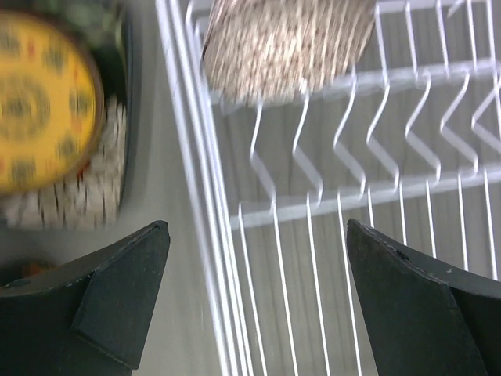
To line up with the speckled bowl located at (285, 43), the gripper should sidestep right.
In this picture, the speckled bowl located at (285, 43) is positioned, with respect to the dark floral plate located at (70, 207), to the right.
Vertical direction in the photo, the speckled bowl located at (285, 43) to the dark floral plate located at (70, 207): down.
